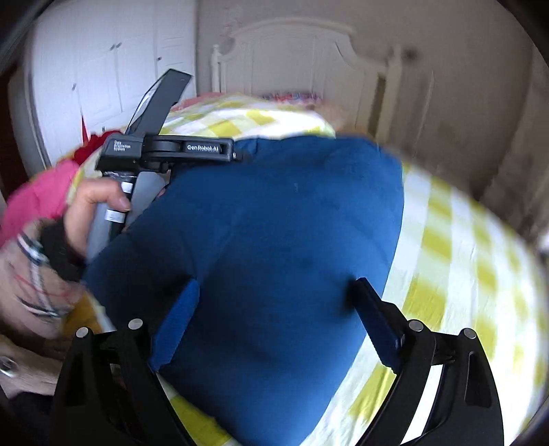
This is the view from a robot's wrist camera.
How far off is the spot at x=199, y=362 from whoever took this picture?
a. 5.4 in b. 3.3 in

b

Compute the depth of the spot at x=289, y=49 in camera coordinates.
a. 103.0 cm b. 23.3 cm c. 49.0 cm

a

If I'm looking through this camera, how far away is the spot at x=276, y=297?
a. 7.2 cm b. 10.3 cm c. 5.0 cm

b

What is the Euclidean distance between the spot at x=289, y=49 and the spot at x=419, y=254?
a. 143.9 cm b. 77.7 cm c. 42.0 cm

a

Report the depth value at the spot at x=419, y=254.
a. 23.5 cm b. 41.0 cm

a

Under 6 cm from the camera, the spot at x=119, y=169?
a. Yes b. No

b

